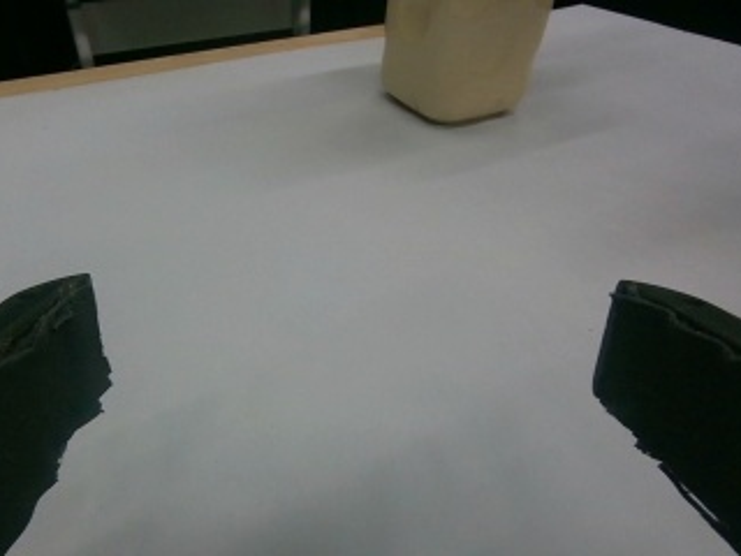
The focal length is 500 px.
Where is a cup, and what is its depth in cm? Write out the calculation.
Pixel: (464, 56)
Opposite edges: (383, 62), (531, 62)
Size in the image = 531 - 383 = 148 px
True size ≈ 9.6 cm
Distance = focal length · true size / size in the image = 500 · 9.6 / 148 = 32.4 cm
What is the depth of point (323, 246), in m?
0.24
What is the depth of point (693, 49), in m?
0.47
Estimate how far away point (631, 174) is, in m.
0.30
